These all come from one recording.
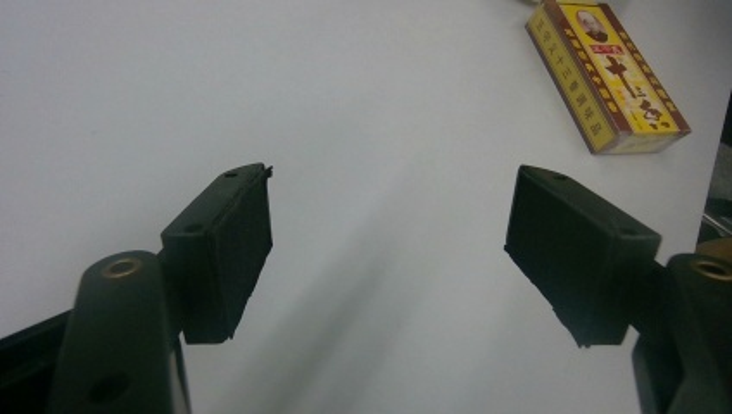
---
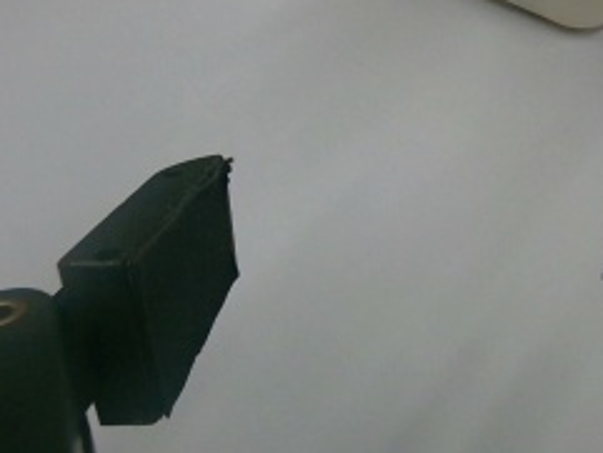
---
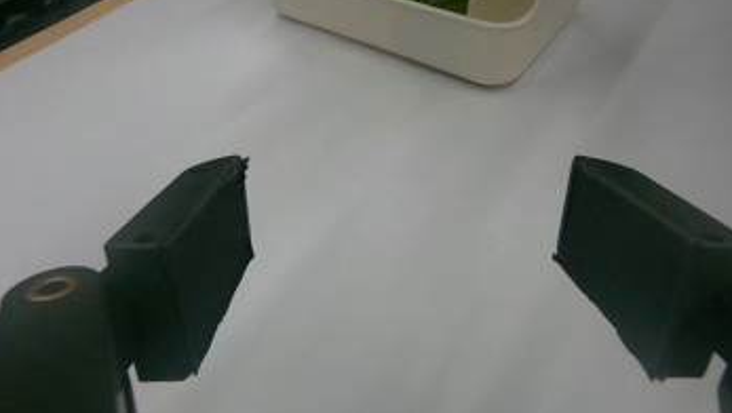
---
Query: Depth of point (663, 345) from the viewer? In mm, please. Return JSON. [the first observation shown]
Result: {"result_mm": 63}
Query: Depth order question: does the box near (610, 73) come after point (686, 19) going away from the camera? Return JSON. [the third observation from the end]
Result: {"result": false}
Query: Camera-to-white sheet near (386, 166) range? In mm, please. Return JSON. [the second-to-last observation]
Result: {"result_mm": 245}
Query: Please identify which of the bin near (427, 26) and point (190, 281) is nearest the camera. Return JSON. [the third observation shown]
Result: {"result": "point (190, 281)"}
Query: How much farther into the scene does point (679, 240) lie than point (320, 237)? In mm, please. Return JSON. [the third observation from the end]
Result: {"result_mm": 49}
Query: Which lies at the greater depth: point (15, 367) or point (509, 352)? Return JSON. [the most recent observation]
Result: {"result": "point (509, 352)"}
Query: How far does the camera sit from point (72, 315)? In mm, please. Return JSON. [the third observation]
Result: {"result_mm": 66}
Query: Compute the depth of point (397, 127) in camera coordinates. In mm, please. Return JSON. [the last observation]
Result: {"result_mm": 282}
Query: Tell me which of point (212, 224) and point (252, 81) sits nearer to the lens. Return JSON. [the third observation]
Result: {"result": "point (212, 224)"}
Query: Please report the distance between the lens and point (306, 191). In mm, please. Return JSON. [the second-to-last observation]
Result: {"result_mm": 243}
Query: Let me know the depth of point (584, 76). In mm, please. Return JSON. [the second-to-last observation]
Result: {"result_mm": 263}
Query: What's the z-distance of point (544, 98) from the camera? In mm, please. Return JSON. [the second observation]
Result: {"result_mm": 257}
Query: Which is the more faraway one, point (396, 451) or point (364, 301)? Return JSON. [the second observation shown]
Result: {"result": "point (364, 301)"}
